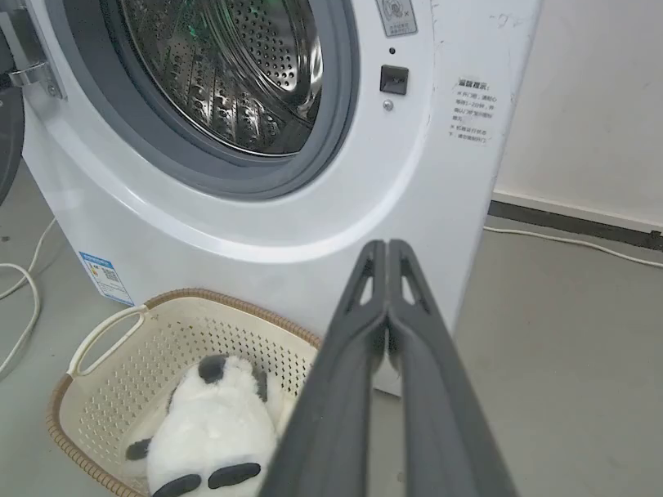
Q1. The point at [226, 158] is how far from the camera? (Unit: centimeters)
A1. I'd estimate 53.5 cm.

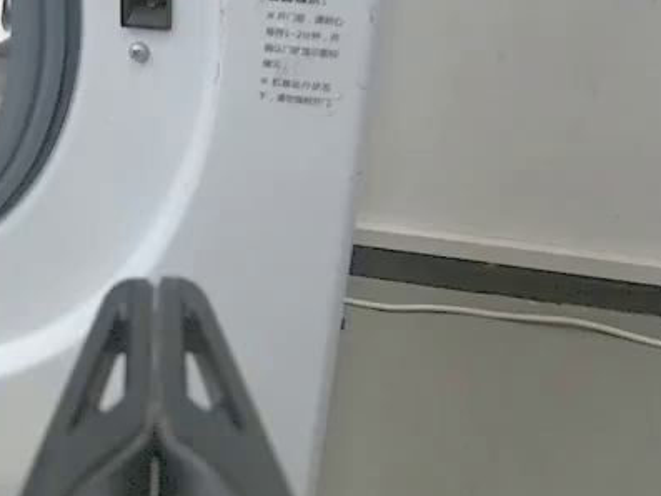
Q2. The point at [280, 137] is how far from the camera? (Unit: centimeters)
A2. I'd estimate 34.5 cm.

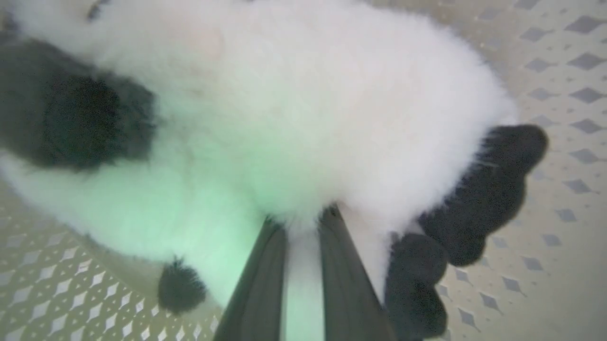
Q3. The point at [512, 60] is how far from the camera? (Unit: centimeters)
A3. I'd estimate 10.1 cm.

